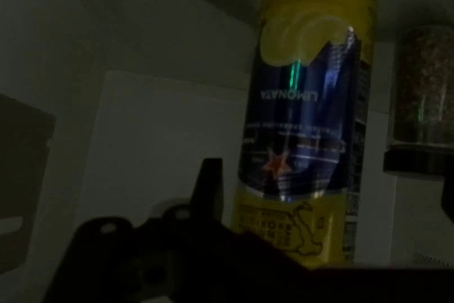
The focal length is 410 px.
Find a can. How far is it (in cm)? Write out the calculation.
Position in the image: (303, 105)
Endpoints: (247, 103), (366, 118)
Size in pixels = √((366 − 247)² + (118 − 103)²) = 120 px
True size ≈ 5.4 cm
Distance = focal length × true size ÷ size in pixels = 410 × 5.4 ÷ 120 = 18.4 cm
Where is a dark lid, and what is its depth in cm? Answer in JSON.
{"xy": [422, 161], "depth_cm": 22.7}
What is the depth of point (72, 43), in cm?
34.8
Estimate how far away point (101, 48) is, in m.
0.38
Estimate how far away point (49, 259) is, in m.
0.38
